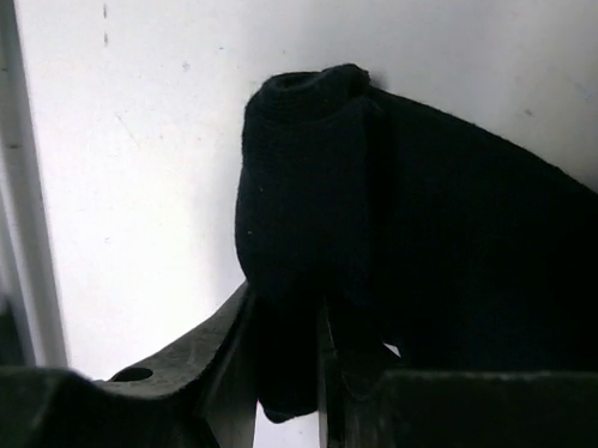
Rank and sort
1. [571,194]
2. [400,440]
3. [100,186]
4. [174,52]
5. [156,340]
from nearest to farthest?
1. [400,440]
2. [571,194]
3. [174,52]
4. [100,186]
5. [156,340]

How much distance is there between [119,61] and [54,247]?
94 millimetres

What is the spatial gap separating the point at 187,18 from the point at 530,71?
9.1 centimetres

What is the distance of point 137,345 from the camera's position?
213 millimetres

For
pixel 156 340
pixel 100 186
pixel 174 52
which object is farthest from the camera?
pixel 156 340

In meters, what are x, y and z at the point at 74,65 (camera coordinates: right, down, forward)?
(-0.072, -0.051, 0.152)

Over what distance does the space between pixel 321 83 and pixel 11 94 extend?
4.71 inches

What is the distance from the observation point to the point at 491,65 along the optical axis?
0.11 meters

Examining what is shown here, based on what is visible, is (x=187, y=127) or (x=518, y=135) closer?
(x=518, y=135)

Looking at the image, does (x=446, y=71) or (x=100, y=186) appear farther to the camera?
(x=100, y=186)

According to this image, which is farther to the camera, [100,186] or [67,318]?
[67,318]

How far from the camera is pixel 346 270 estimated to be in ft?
0.41

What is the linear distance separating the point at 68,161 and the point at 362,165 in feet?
0.38

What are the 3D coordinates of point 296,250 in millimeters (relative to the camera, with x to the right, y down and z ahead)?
(-1, 7, 125)

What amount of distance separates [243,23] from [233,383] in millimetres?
92

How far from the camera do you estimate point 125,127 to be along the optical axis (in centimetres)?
15.7

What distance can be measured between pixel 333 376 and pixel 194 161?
97 mm

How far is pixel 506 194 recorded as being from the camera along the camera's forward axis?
10.9cm

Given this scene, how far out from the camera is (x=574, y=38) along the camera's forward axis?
10.2 centimetres

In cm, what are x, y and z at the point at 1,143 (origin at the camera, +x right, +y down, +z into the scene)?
(-11.4, -3.1, 18.1)

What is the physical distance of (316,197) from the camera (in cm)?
12.1

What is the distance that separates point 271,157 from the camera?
12.1cm

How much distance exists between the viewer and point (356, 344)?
9.1 cm
